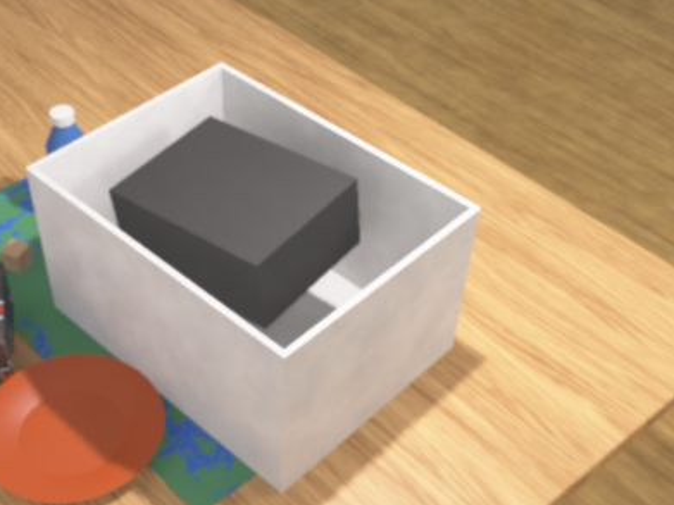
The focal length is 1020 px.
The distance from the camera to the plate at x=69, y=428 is 112.1 centimeters.
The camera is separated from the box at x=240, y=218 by 109.0 centimeters.
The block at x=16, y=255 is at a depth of 128.8 centimeters.
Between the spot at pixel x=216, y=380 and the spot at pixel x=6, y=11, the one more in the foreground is the spot at pixel x=216, y=380.
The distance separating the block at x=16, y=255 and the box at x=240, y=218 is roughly 37.0 centimeters.
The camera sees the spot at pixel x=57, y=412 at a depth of 113.6 centimeters.
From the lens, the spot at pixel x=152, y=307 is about 107.0 centimeters away.
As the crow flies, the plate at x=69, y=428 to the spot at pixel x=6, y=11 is 95.9 centimeters.
